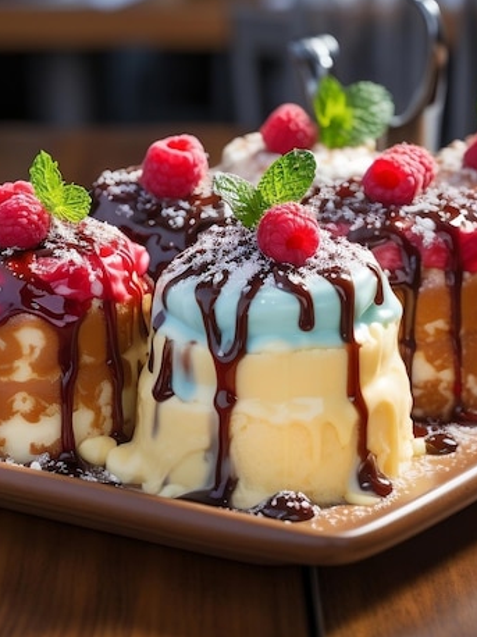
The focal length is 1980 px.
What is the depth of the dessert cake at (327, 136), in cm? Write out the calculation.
Opposite edges: (254, 185), (389, 92)
Actual size ≈ 6.3 cm
Size in pixels = √((389 - 254)² + (185 - 92)²) = 164 px
Depth = focal length × actual size / size in pixels = 1980 × 6.3 / 164 = 76.1 cm
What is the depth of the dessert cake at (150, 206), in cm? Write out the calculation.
Opposite edges: (97, 220), (195, 137)
Actual size ≈ 4.5 cm
Size in pixels = √((195 - 97)² + (220 - 137)²) = 128 px
Depth = focal length × actual size / size in pixels = 1980 × 4.5 / 128 = 69.6 cm
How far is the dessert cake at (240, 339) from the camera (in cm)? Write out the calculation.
Opposite edges: (237, 182), (237, 509)
Actual size ≈ 9.6 cm
Size in pixels = 509 - 182 = 327 px
Depth = focal length × actual size / size in pixels = 1980 × 9.6 / 327 = 58.1 cm
